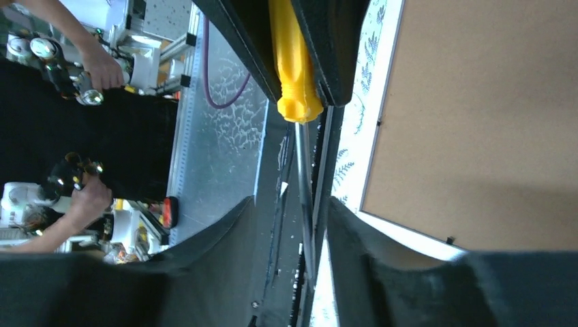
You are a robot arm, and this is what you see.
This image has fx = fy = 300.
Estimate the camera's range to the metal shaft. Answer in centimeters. 11.4 centimeters
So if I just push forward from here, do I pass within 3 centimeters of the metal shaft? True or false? false
